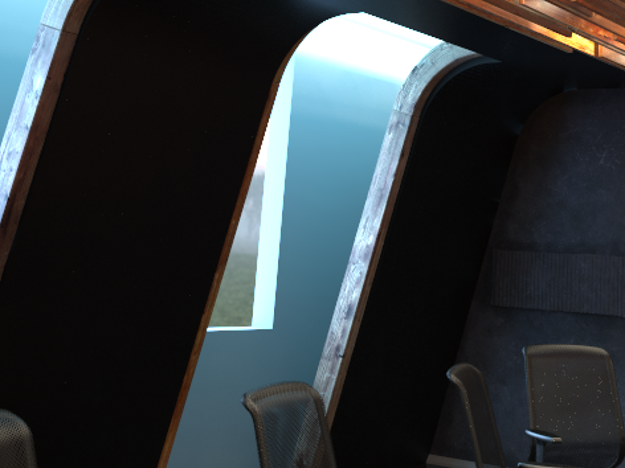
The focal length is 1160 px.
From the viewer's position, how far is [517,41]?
729cm

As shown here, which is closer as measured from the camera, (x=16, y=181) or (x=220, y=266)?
(x=16, y=181)

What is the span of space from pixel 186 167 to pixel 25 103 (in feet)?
3.77

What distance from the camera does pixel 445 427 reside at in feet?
33.0

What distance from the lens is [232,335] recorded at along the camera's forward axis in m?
8.83

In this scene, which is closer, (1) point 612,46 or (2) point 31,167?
(2) point 31,167

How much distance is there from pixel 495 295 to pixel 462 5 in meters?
4.39

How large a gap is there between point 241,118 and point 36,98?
1.48 meters

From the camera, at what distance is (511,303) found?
972cm

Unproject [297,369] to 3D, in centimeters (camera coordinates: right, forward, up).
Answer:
(-11, 948, -101)

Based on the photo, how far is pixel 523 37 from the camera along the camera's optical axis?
7136 millimetres

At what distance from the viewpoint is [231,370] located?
8845 millimetres

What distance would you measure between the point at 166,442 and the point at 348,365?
5.79 ft

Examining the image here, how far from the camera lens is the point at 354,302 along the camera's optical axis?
8.67 m

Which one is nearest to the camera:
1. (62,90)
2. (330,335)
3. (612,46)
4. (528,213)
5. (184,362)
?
(62,90)

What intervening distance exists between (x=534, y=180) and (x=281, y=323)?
7.71 ft

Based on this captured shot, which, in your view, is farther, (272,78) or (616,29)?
(272,78)

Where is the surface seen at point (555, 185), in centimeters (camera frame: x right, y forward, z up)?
(198, 953, 38)

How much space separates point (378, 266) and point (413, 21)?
92.0 inches

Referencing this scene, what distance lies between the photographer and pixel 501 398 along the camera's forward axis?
9775 mm

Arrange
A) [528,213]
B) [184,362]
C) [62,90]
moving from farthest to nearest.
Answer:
[528,213] > [184,362] > [62,90]

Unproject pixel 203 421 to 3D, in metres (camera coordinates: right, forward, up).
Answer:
(-0.74, 8.64, -1.25)

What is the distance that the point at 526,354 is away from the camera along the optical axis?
6.66m
